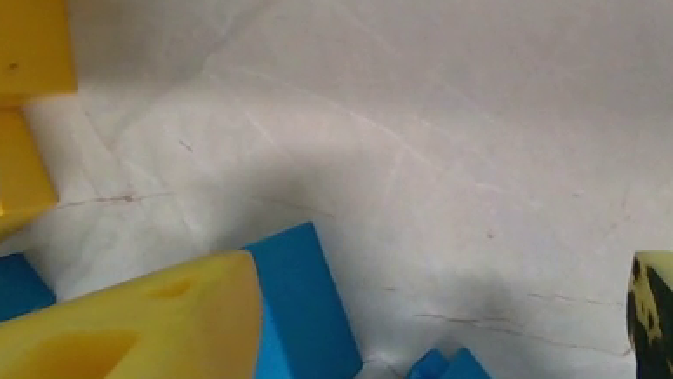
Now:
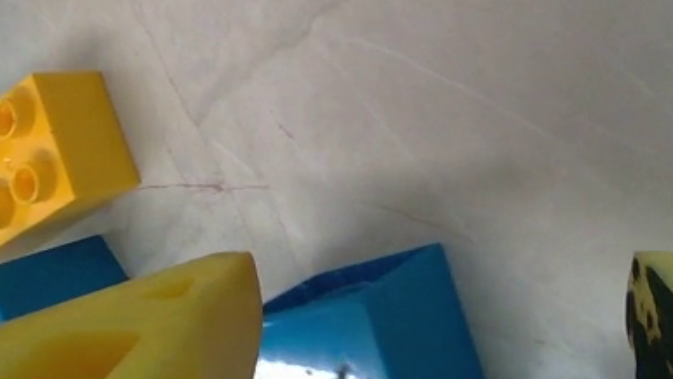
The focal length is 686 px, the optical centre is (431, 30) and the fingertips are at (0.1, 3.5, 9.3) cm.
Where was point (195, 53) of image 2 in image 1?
[107, 88]
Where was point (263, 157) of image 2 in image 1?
[167, 169]
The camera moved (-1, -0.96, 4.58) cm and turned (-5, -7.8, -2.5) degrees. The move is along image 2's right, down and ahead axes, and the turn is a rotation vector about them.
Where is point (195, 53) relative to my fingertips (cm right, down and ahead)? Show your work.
Match in image 1: (107, 88)
Lens distortion: small
Corrected for the turn = (107, 88) rotated by (5, 7.8, 2.5) degrees = (215, 15)
Shift in y = 15 - 53 = -38 px
Pixels from centre = 15 - 30 = -15 px
Depth = (focal length × move down - pixels from centre × move ahead) / shift = (686 × (-0.96) - (-15) × 4.58) / (-38) = (-658.56 - (-68.7)) / (-38) = -589.86 / (-38) = 15.5 cm
Right of the camera = (x - centre x) × depth / focal length = (195 - 431) × 15.5 / 686 = -5.3 cm
Down from the camera = (y - centre y) × depth / focal length = (53 - 30) × 15.5 / 686 = 0.5 cm
Offset = (right, down, depth) - fingertips = (-5.3, 0.5, 15.5) - (0.1, 3.5, 9.3) = (-5.4, -3.0, 6.2) cm
Between the fingers? no
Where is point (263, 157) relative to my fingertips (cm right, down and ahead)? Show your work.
Match in image 1: (167, 169)
Lens distortion: small
Corrected for the turn = (167, 169) rotated by (5, 7.8, 2.5) degrees = (268, 94)
Shift in y = 94 - 157 = -63 px
Pixels from centre = 94 - 30 = 64 px
Depth = (focal length × move down - pixels from centre × move ahead) / shift = (686 × (-0.96) - 64 × 4.58) / (-63) = (-658.56 - 293.12) / (-63) = -951.68 / (-63) = 15.1 cm
Right of the camera = (x - centre x) × depth / focal length = (263 - 431) × 15.1 / 686 = -3.7 cm
Down from the camera = (y - centre y) × depth / focal length = (157 - 30) × 15.1 / 686 = 2.8 cm
Offset = (right, down, depth) - fingertips = (-3.7, 2.8, 15.1) - (0.1, 3.5, 9.3) = (-3.8, -0.7, 5.8) cm
Between the fingers? no
